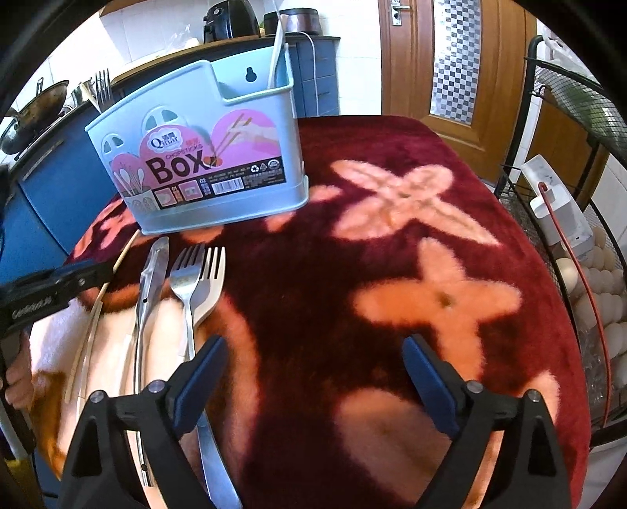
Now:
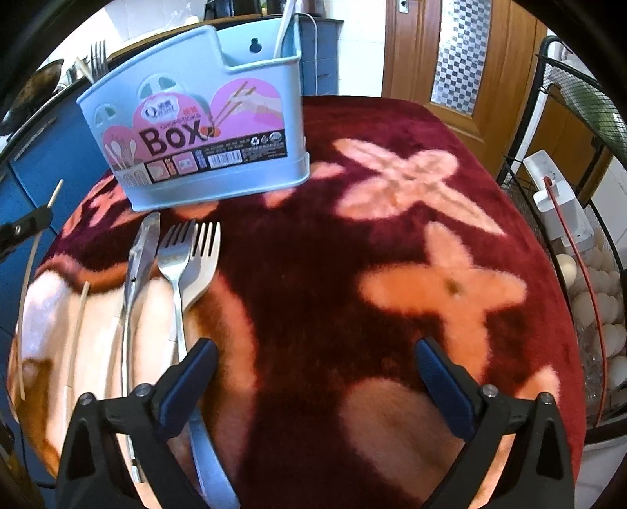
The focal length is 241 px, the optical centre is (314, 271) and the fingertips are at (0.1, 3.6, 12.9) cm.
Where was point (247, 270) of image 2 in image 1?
[250, 291]
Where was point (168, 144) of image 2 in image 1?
[174, 173]
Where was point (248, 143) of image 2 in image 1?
[248, 171]
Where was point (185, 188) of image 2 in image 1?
[192, 214]
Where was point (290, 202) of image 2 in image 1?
[290, 226]
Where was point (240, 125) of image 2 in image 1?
[239, 154]
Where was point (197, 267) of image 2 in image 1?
[206, 287]
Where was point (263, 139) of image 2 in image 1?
[262, 167]
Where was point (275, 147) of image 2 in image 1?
[274, 173]
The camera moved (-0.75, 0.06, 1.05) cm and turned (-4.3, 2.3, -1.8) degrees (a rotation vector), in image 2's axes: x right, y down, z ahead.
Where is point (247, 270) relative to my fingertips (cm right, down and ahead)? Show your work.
In image 1: (250, 291)
Lens distortion: small
Corrected for the turn = (250, 291) rotated by (4.3, -2.3, 1.8) degrees = (239, 271)
Shift in x = 239 - 247 = -8 px, too small to triangulate
Estimated depth ≈ 13.4 cm
Right of the camera = (x - centre x) * depth / focal length = (247 - 314) * 13.4 / 241 = -3.7 cm
Down from the camera = (y - centre y) * depth / focal length = (270 - 271) * 13.4 / 241 = -0.1 cm
Offset = (right, down, depth) - fingertips = (-3.7, -0.1, 13.4) - (0.1, 3.6, 12.9) = (-3.8, -3.7, 0.5) cm
Is that point where the fingertips would close? no
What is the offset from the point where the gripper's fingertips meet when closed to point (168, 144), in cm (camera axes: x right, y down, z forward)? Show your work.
In image 1: (174, 173)
Lens distortion: too large to triangulate
Estimated depth ≈ 13.8 cm
Right of the camera ≈ -11.0 cm
Down from the camera ≈ -9.6 cm
Offset = (right, down, depth) - fingertips = (-11.0, -9.6, 13.8) - (0.1, 3.6, 12.9) = (-11.1, -13.2, 0.9) cm
Is that point where the fingertips would close? no
